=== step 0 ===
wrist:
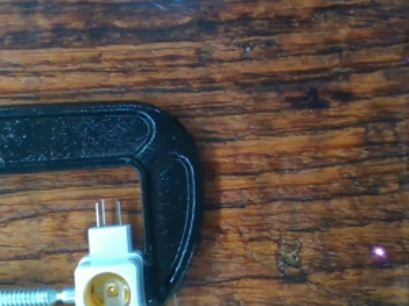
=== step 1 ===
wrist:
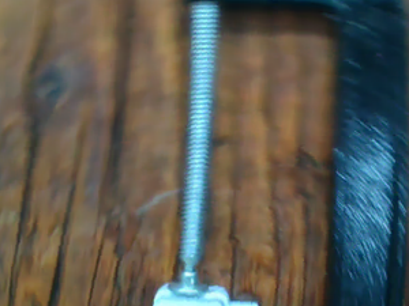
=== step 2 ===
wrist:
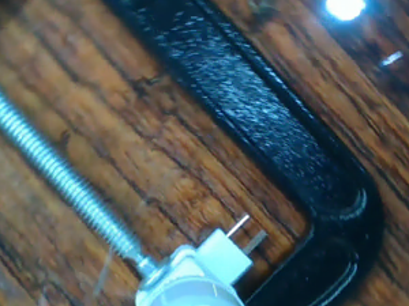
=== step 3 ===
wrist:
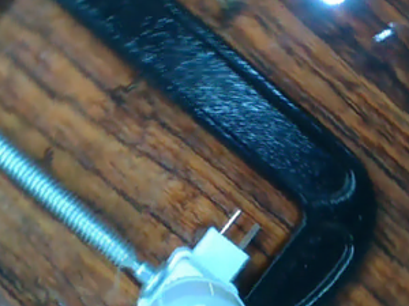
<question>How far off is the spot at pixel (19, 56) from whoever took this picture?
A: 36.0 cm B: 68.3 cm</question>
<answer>A</answer>
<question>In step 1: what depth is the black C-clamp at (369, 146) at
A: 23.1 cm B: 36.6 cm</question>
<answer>B</answer>
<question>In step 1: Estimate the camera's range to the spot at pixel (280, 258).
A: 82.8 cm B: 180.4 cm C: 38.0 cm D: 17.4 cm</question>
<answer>C</answer>
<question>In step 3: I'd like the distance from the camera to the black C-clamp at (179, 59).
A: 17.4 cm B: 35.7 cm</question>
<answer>B</answer>
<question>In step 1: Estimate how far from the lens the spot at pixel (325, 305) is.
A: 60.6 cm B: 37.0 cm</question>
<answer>B</answer>
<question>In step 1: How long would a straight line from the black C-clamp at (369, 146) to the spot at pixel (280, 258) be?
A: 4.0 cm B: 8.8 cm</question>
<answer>B</answer>
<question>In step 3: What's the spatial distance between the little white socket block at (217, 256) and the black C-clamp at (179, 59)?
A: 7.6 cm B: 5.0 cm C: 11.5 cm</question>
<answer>C</answer>
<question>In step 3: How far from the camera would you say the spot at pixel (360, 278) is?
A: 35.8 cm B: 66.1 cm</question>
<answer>A</answer>
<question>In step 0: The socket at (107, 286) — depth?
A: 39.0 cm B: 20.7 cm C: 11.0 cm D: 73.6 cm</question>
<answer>A</answer>
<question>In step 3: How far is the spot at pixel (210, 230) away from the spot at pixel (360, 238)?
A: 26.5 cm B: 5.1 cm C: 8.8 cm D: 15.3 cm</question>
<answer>C</answer>
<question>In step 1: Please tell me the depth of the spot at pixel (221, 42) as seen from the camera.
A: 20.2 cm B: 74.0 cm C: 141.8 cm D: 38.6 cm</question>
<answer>D</answer>
